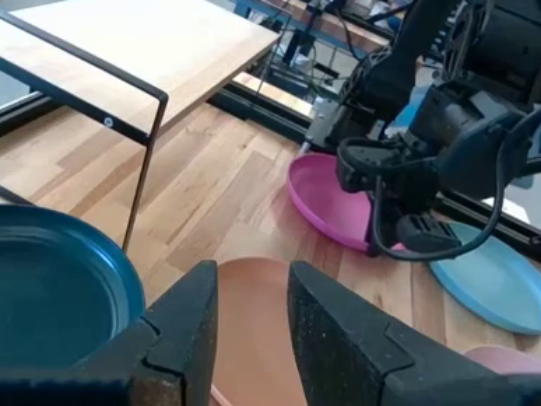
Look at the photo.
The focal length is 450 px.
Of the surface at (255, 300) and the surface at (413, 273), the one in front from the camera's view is the surface at (255, 300).
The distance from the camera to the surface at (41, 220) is 37.9cm.
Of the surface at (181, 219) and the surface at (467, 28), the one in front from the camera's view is the surface at (467, 28).
